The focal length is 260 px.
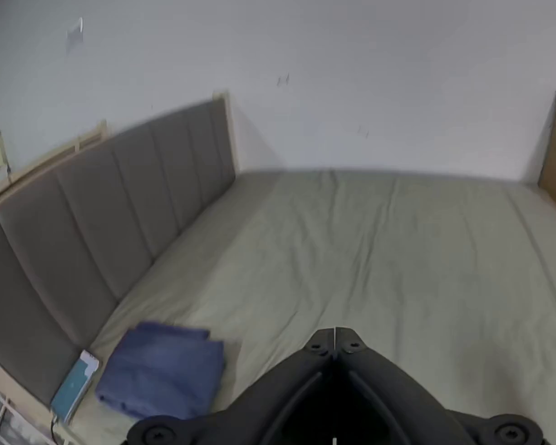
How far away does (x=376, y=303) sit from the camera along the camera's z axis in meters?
0.462

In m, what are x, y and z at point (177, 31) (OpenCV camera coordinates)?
(-0.518, -0.872, 0.951)

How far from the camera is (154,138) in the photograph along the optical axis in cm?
66.9

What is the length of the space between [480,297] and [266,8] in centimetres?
121.7

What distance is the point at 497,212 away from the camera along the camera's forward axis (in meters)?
0.647

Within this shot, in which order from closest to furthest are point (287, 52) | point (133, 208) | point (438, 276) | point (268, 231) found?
point (438, 276), point (133, 208), point (268, 231), point (287, 52)

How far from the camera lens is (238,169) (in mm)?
1240

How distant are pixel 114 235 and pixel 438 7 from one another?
1298 millimetres

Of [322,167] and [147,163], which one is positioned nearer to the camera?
[147,163]

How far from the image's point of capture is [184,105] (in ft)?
3.764

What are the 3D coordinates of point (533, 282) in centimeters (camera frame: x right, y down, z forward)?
(58.6, 14.5, 38.6)

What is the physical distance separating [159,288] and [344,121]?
35.46 inches

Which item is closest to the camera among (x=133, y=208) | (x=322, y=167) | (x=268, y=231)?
(x=133, y=208)

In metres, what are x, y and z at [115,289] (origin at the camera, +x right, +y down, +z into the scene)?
(-0.408, 0.158, 0.555)

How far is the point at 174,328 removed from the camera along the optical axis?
1.553 feet

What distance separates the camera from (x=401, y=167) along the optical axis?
1018 mm

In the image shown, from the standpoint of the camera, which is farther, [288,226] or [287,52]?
[287,52]

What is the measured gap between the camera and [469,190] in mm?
801

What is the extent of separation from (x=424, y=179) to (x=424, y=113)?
0.277 metres

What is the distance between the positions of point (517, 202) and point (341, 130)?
0.784 metres

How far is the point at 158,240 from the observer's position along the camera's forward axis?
2.351ft

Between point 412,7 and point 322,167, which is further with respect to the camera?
point 322,167

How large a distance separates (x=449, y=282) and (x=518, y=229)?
39.6 centimetres
